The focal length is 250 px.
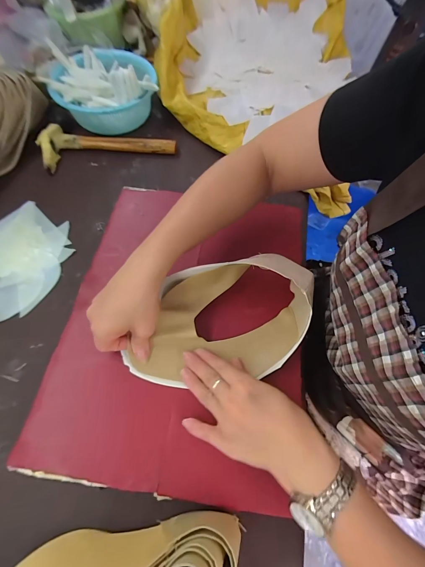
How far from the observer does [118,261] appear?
0.38 meters

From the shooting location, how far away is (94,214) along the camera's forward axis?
16.84 inches

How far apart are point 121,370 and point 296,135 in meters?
0.33

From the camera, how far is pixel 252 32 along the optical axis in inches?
24.66

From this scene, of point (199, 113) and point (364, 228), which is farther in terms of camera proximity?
point (199, 113)

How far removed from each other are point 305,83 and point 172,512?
0.74 m

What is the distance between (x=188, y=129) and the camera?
51.0cm

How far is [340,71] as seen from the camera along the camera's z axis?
1.819 feet

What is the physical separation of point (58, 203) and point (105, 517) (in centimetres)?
44.4

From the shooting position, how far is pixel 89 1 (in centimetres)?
58.1

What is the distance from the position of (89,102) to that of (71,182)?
15.4cm

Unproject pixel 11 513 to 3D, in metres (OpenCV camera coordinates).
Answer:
(-0.202, 0.231, 0.256)

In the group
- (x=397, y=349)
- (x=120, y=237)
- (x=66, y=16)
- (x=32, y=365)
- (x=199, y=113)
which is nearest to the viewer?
(x=397, y=349)

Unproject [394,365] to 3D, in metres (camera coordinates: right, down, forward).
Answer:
(0.156, 0.070, 0.219)

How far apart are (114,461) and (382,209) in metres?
0.36

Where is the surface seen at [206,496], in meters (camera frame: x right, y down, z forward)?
(-0.006, 0.215, 0.258)

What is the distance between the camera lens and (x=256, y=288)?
337 millimetres

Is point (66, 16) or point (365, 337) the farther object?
point (66, 16)

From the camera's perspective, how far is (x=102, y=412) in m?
0.28

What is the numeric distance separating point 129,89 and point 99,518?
2.085 ft

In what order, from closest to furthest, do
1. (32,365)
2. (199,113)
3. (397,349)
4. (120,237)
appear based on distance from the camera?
(397,349) < (32,365) < (120,237) < (199,113)

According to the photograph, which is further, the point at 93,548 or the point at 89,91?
the point at 89,91

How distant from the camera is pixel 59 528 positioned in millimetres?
252
